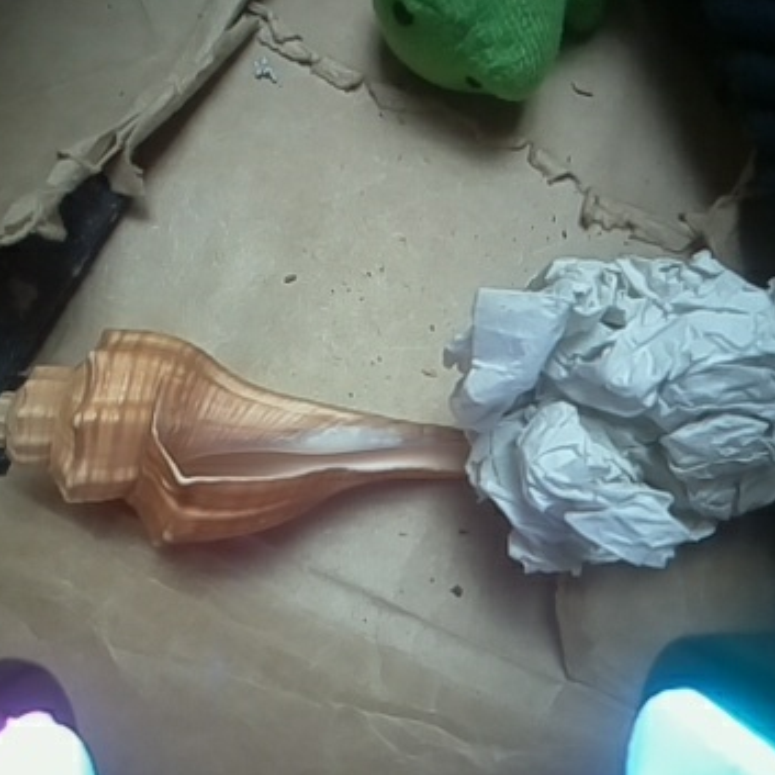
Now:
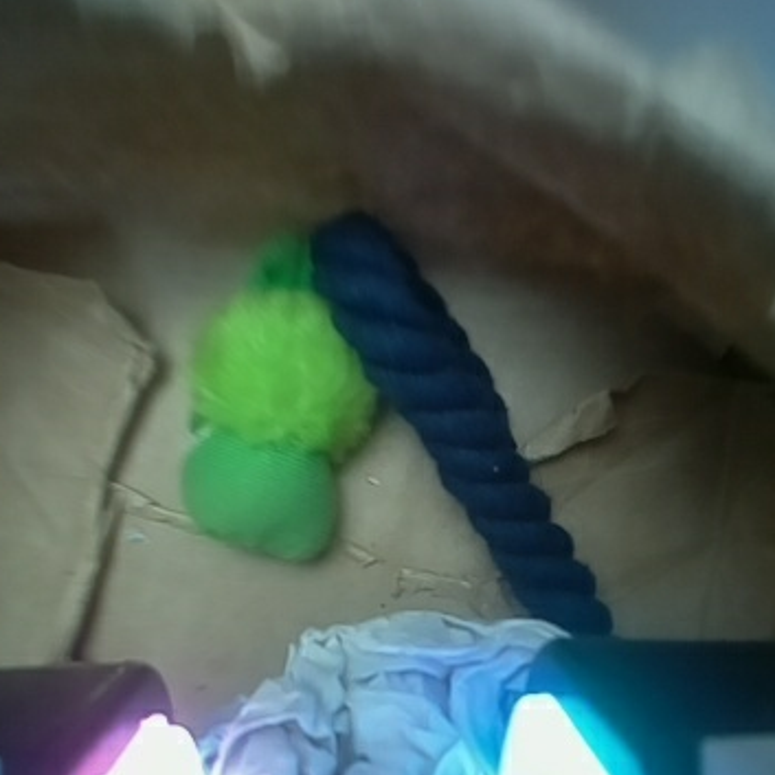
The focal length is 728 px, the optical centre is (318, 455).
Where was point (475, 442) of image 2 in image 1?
moved
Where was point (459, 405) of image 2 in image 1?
moved
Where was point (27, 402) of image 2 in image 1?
out of view
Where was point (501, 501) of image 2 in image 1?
moved
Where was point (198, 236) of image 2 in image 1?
out of view
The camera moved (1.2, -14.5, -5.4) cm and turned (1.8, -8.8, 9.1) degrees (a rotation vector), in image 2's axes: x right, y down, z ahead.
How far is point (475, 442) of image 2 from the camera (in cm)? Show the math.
Match in image 1: it moved, so can't triangulate
Estimated depth: about 14.3 cm
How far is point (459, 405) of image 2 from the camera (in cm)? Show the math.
Match in image 1: it moved, so can't triangulate
Estimated depth: about 14.0 cm
